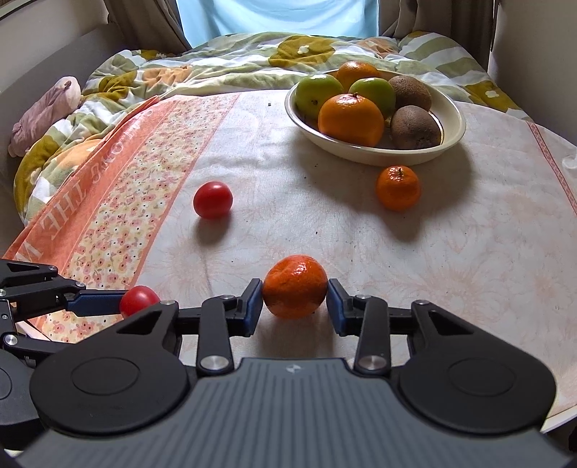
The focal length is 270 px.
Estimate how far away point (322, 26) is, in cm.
121.4
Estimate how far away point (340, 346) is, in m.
0.152
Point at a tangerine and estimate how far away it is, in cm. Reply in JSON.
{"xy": [295, 285], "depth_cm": 12.9}
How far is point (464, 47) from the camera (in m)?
0.956
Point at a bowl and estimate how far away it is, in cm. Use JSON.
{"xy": [449, 119], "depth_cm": 25.6}
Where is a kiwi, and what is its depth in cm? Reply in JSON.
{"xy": [413, 127], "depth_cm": 21.8}
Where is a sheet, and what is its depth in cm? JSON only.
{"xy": [485, 246], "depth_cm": 18.0}
